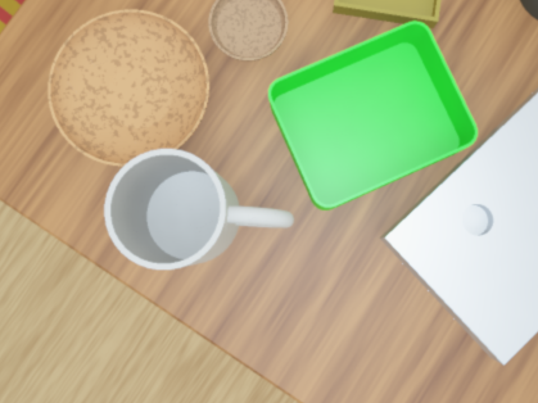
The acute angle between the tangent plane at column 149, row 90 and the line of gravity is 90°.
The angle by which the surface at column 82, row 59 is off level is 44°.
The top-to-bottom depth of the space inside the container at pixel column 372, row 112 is 40mm.
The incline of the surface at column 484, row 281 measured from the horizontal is 0°.
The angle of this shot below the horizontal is 86°.
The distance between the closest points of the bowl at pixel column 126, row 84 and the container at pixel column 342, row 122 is 39mm.
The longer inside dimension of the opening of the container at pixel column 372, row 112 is 109mm.
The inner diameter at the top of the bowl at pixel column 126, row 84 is 100mm.
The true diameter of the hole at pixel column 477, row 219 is 20mm.
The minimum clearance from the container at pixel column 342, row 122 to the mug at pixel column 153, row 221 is 17mm.
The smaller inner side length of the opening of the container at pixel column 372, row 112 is 85mm.
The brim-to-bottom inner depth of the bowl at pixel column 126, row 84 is 29mm.
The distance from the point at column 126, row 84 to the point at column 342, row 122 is 151mm.
